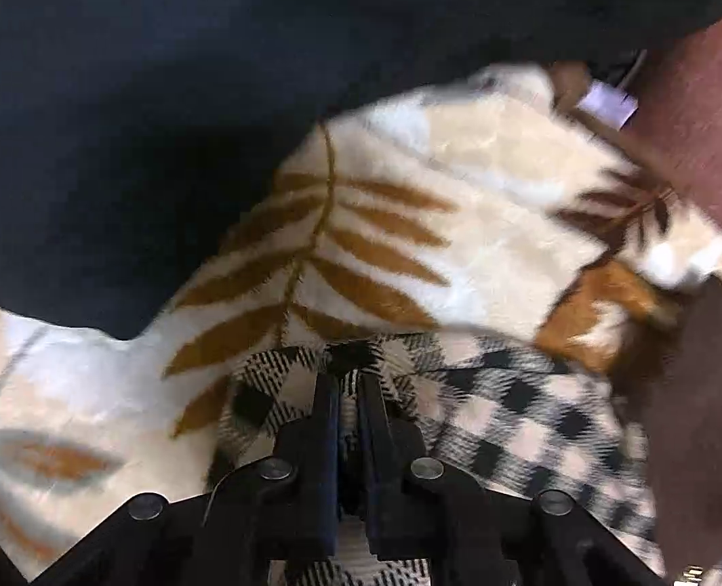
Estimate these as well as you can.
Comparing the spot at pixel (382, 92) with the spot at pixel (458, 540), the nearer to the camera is the spot at pixel (458, 540).
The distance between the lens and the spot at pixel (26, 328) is 0.131 m.
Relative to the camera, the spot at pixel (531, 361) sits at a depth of 0.138 m.
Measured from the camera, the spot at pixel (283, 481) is 0.069 m away.
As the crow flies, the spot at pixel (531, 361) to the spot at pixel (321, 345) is 0.074 m.
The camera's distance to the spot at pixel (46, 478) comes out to 0.111 m.
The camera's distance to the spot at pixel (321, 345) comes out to 0.139 m.
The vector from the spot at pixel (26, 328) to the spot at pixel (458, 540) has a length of 0.173 m.
